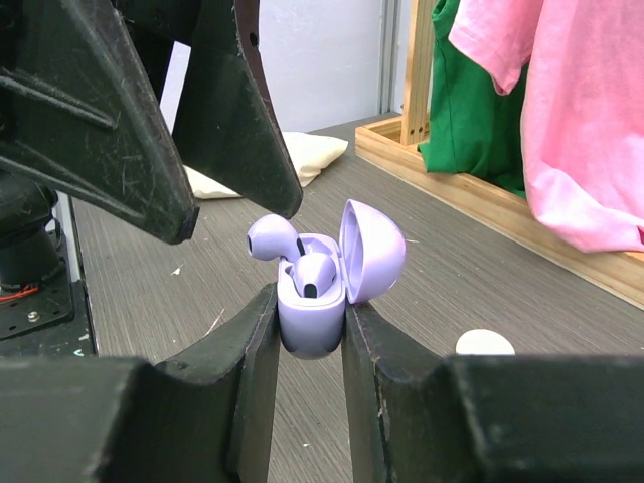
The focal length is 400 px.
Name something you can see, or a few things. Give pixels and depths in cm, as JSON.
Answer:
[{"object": "lilac case", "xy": [310, 337], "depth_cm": 11.3}]

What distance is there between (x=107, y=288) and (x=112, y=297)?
0.02 meters

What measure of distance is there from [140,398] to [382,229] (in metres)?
0.09

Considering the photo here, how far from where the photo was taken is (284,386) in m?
0.34

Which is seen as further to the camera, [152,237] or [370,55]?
[370,55]

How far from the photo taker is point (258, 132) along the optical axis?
165 mm

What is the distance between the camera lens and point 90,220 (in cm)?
58.4

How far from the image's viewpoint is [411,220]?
547 mm

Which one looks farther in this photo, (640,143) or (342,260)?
(640,143)

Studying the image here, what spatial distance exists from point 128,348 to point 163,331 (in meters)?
0.04

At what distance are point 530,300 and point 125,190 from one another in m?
0.42

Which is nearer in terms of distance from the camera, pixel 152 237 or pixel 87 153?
pixel 87 153

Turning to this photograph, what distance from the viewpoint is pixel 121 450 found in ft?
0.12

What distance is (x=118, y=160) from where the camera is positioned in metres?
0.11

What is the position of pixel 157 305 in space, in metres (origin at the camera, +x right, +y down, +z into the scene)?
(-0.174, 0.065, 0.431)

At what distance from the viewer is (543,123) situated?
0.38 m

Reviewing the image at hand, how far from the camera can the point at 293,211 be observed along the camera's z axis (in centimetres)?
16.5

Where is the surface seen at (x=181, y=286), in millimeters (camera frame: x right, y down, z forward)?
(-156, 46, 456)
